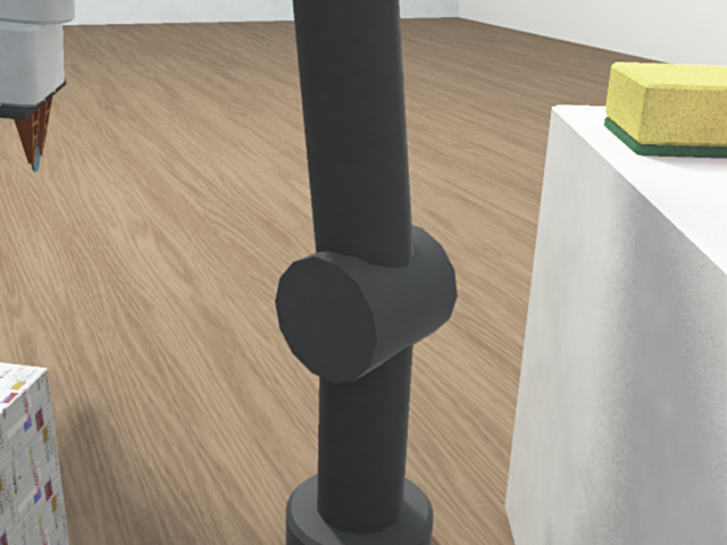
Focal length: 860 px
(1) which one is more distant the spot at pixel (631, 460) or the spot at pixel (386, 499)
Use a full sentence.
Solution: Seen from the camera, of the spot at pixel (631, 460) and the spot at pixel (386, 499) the further one is the spot at pixel (386, 499).
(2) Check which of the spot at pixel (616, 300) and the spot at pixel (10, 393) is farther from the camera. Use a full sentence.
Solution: Out of the spot at pixel (616, 300) and the spot at pixel (10, 393), the one further from the camera is the spot at pixel (10, 393).
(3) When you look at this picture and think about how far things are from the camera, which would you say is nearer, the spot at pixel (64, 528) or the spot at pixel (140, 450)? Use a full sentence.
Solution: In this photo, of the spot at pixel (64, 528) and the spot at pixel (140, 450), the one closer to the camera is the spot at pixel (64, 528).
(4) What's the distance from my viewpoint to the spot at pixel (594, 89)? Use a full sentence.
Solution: The spot at pixel (594, 89) is at a depth of 2364 mm.
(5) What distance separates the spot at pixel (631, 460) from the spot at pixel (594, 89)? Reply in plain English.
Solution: Straight-line distance, the spot at pixel (631, 460) to the spot at pixel (594, 89): 2122 mm.
